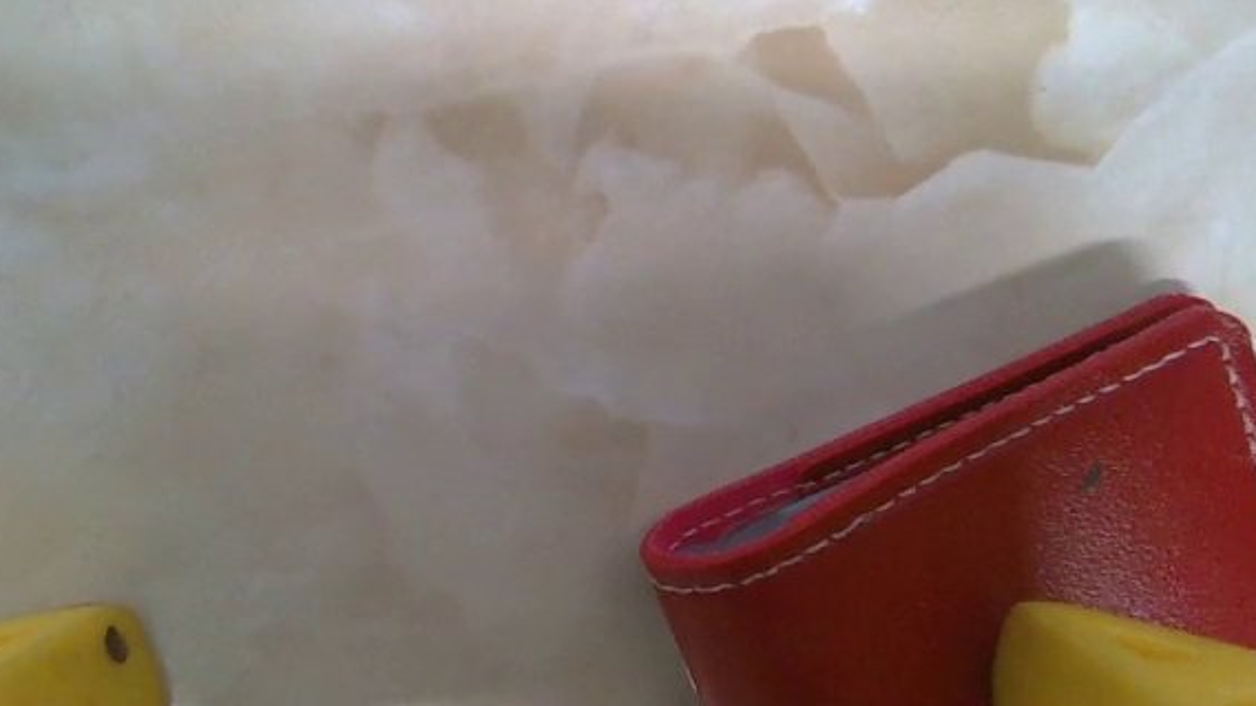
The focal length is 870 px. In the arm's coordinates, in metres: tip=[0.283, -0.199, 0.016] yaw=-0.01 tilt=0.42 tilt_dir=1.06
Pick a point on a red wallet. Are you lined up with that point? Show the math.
Red wallet: at (841, 587)
Spot straight below the gripper: (550, 618)
Error right in the image ~ 0.026 m
Error up in the image ~ 0.009 m
Image right, in the arm's axes = (cos(yaw), sin(yaw)) = (cos(-0.01), sin(-0.01)) = (1.000, -0.010)
Image up, in the arm's axes = (-sin(yaw), cos(yaw)) = (0.010, 1.000)
Move = error right * image right + error up * image up = 0.026 * (1.000, -0.010) + 0.009 * (0.010, 1.000) = (0.026, 0.009) m
Target = tip + move = (0.283, -0.199) + (0.026, 0.009) = (0.309, -0.190) m
Length of the move = sqrt(0.026**2 + 0.009**2) = 0.028 m
Lined up (within 0.02 m)? 0.028 >= 0.02, so no
